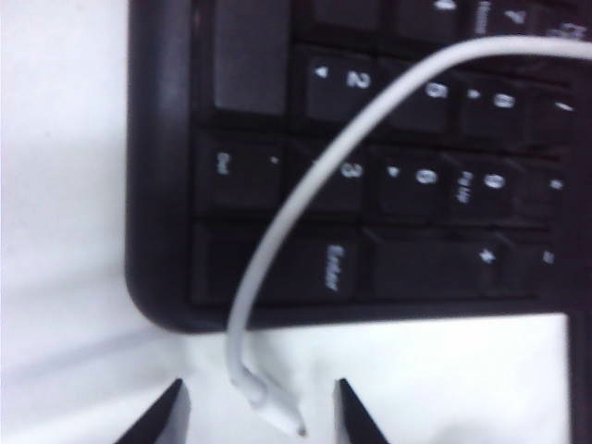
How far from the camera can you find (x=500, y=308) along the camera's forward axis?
0.394ft

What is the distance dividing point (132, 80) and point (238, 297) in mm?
51

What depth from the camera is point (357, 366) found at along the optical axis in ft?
0.440

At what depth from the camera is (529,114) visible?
11.0 cm

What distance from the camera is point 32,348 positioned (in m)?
0.095

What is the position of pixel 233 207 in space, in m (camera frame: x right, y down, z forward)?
(-0.015, -0.003, 0.090)

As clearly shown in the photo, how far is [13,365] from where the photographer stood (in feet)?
0.309

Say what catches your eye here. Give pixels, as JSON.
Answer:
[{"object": "Type-C charging cable", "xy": [305, 185]}]

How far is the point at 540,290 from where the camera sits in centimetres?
12.4

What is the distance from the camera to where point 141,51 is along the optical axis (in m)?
0.085

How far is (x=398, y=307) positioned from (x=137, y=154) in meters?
0.072

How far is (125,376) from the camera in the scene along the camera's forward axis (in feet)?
0.343

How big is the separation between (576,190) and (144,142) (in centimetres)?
11.7

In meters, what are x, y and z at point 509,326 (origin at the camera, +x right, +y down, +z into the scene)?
(0.079, 0.041, 0.161)

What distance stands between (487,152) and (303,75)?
53 millimetres
